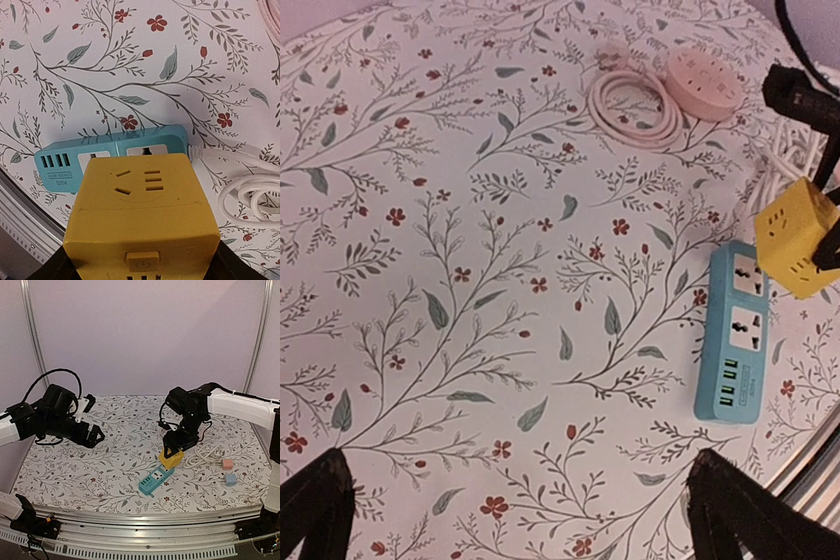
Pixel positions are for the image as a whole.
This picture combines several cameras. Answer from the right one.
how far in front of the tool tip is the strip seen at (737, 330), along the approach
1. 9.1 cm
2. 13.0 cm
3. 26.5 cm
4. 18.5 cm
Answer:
4
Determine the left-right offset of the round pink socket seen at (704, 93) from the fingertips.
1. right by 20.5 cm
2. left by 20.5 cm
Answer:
1
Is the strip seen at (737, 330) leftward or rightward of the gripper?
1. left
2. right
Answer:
2
